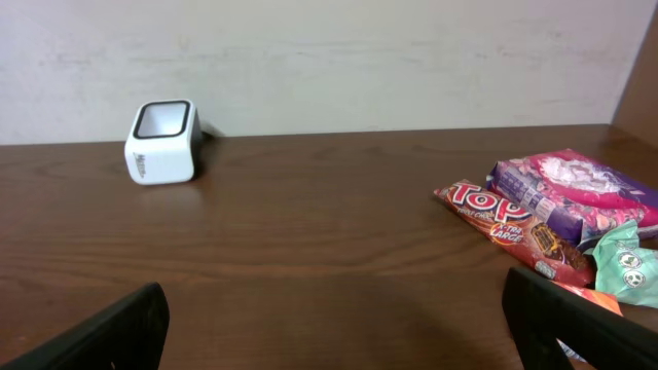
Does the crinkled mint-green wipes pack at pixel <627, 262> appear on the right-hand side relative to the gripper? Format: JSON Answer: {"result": true}
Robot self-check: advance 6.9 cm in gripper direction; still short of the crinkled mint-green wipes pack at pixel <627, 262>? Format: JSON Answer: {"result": true}
